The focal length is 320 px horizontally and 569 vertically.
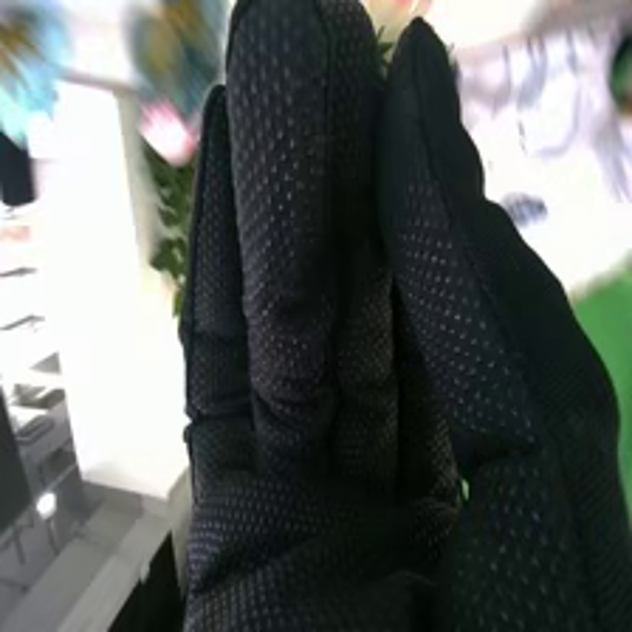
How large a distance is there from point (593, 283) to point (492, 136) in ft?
1.006

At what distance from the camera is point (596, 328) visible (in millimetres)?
751

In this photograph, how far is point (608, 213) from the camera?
0.630m

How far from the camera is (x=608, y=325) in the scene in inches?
29.12

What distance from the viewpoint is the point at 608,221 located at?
2.080 feet

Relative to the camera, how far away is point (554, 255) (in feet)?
2.187

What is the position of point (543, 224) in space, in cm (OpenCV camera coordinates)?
(46.6, -10.5, 65.8)

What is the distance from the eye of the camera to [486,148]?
2.146 feet

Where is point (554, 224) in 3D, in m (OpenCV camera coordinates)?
(0.486, -0.104, 0.653)

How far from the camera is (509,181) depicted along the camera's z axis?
25.84 inches

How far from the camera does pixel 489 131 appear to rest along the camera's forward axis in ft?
2.121

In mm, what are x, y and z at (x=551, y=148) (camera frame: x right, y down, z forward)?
(460, -184, 625)

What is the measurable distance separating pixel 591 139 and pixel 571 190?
0.058m

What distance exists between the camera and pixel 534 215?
65.8 centimetres
